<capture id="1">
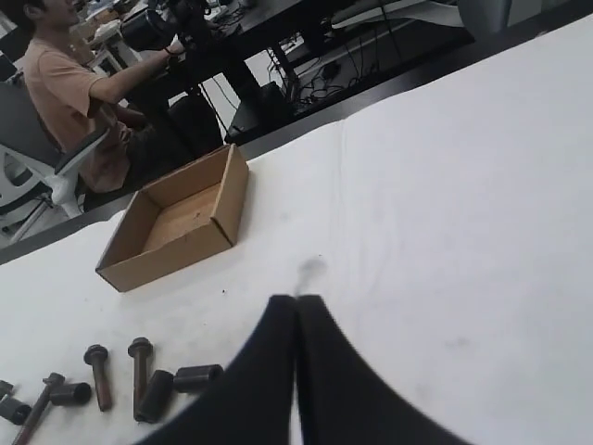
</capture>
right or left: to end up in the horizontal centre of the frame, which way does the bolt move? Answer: right
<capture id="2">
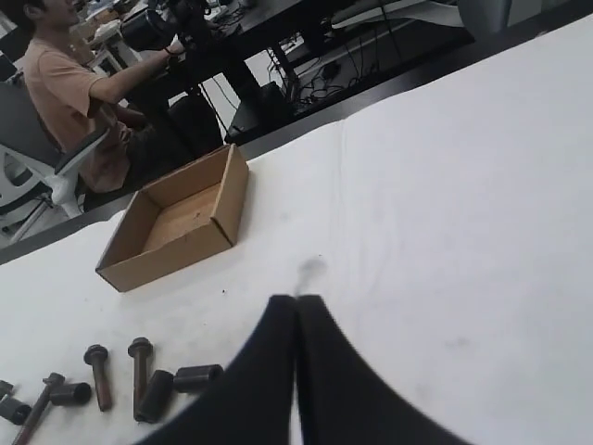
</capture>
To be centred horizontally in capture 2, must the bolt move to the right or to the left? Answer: right
